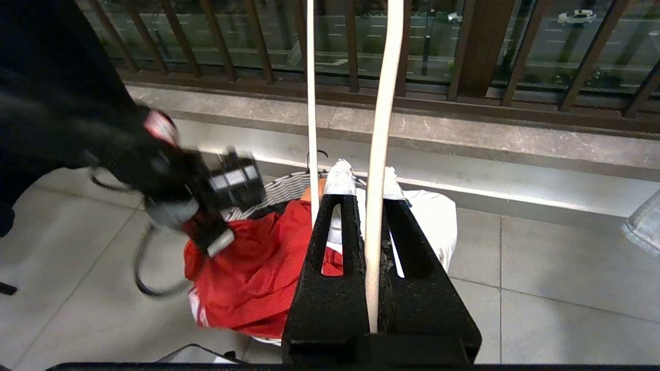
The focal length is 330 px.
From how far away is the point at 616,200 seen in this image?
0.810 m

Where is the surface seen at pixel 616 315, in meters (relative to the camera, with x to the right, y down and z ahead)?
(0.643, 0.297, 0.754)

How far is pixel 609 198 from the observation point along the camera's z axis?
810mm

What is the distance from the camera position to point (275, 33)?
0.885 m

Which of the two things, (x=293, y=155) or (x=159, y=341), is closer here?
(x=159, y=341)

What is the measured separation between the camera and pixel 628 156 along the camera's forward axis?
718 millimetres

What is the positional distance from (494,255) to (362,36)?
0.653m

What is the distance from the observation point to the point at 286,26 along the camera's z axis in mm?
862

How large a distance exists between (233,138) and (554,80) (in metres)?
0.898

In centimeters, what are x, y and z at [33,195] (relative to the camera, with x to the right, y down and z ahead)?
(-114.0, 4.3, 127.9)

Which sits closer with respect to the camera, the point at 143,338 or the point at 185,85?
the point at 143,338

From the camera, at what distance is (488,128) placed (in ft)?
2.701

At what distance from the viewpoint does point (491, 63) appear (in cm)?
77.0

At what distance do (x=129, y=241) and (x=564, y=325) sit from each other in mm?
1232

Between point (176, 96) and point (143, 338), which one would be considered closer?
point (143, 338)

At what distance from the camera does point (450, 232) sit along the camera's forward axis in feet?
1.744

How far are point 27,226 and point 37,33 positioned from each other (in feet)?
3.347

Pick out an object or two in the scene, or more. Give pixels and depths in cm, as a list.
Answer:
- laundry basket (278, 187): 74.2 cm
